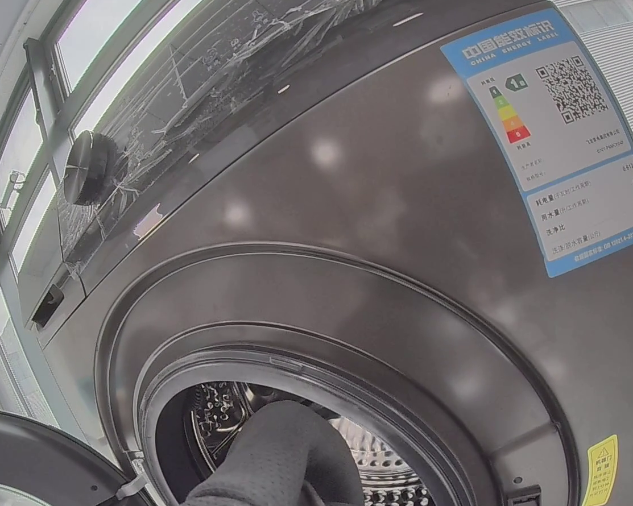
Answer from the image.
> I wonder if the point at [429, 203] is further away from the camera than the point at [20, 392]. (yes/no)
no
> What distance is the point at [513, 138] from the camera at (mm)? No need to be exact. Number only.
116
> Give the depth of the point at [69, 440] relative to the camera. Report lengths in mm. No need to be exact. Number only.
220
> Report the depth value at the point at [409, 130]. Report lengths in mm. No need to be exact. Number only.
129
